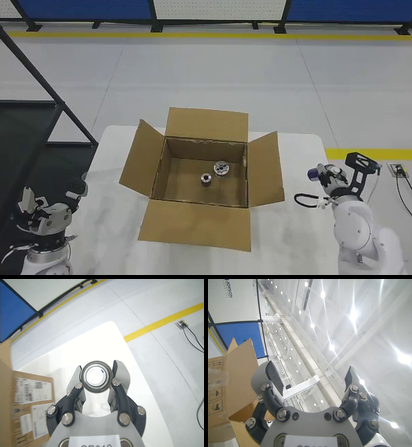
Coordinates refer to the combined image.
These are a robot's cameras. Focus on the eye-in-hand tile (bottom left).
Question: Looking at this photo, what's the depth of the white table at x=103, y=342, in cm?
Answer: about 32.9 cm

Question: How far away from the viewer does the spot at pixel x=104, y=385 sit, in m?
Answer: about 0.099 m

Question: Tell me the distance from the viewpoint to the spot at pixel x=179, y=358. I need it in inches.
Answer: about 29.4 in

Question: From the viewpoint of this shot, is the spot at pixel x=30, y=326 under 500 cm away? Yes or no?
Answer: yes

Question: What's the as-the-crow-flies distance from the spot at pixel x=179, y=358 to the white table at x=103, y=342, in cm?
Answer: about 91.9 cm

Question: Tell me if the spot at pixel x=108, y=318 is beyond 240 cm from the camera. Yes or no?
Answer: no

